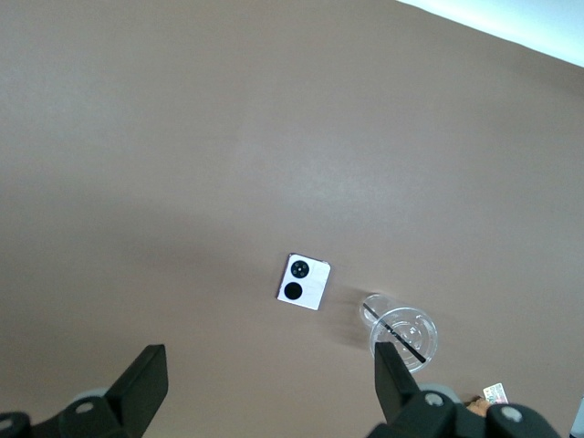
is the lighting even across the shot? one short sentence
No, the top right corner is very bright while the rest is dimmer with soft shadows.
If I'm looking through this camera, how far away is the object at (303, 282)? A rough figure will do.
62 cm
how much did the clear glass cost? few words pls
Can't tell from a photo.
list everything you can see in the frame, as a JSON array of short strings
["black gripper fingers", "small white rectangular block with two black circles", "clear glass with a dark stick in it", "small printed white tag", "small orange-brown item partly hidden by the gripper", "light blue edge of something at lower right", "plain beige-grey surface", "bright area in the top right corner"]
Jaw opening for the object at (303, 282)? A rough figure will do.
8 cm
